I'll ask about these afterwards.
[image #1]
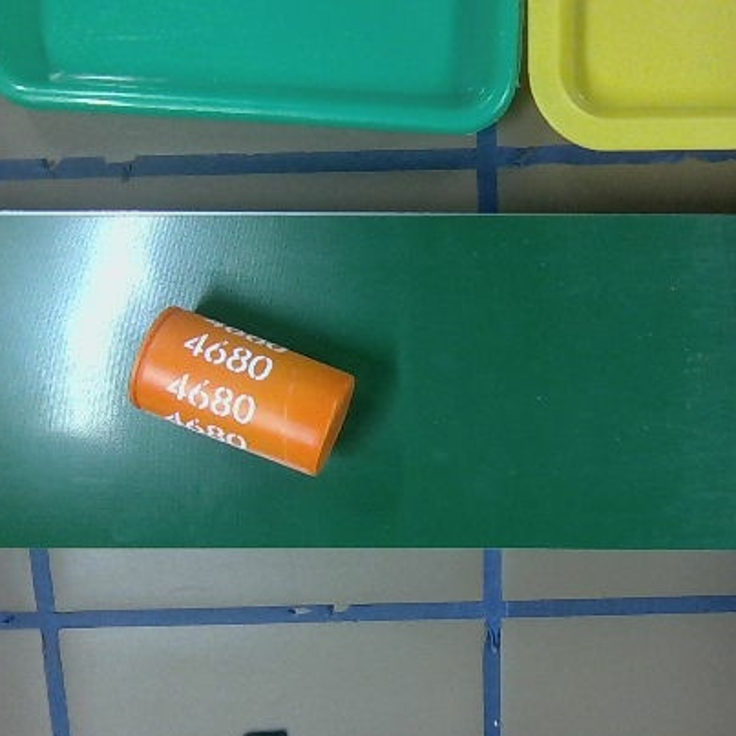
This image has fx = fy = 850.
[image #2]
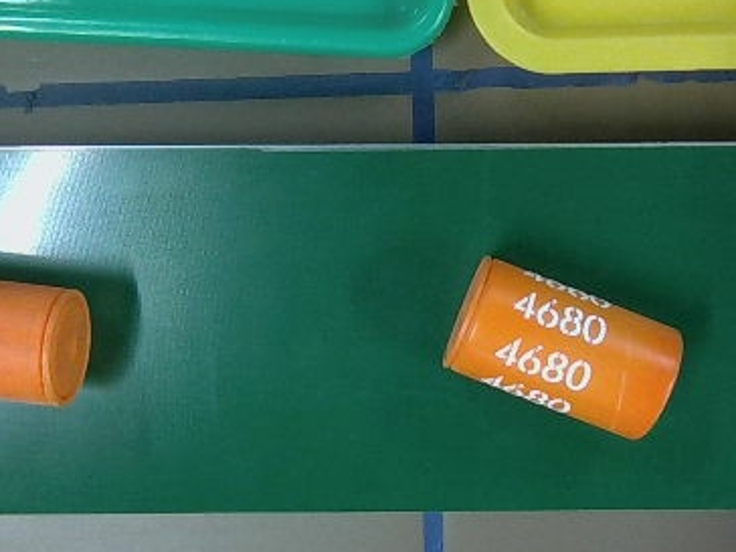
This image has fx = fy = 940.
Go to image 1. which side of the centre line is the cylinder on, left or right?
Left

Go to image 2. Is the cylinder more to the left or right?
Right

